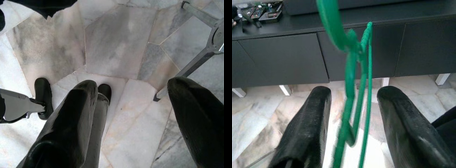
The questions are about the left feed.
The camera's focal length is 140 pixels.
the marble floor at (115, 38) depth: 615 mm
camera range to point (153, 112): 631 mm
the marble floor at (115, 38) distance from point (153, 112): 366 mm
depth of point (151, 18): 612 mm
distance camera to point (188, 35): 614 mm
